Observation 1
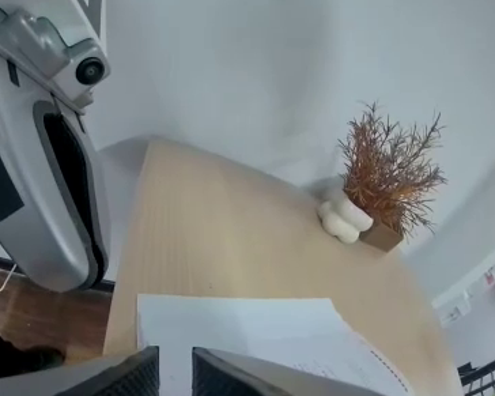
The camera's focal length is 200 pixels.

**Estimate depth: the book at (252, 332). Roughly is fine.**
166 mm

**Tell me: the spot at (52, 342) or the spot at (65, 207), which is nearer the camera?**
the spot at (65, 207)

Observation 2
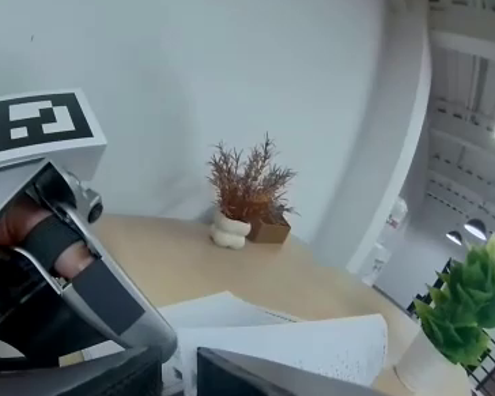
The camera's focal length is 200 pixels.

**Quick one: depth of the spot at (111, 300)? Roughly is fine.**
72 mm

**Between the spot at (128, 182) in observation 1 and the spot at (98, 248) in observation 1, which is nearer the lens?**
the spot at (98, 248) in observation 1

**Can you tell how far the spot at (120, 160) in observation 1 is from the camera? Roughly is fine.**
419 mm

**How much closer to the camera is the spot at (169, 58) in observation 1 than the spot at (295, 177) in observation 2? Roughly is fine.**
646 mm

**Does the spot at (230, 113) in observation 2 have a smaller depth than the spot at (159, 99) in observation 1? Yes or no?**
no

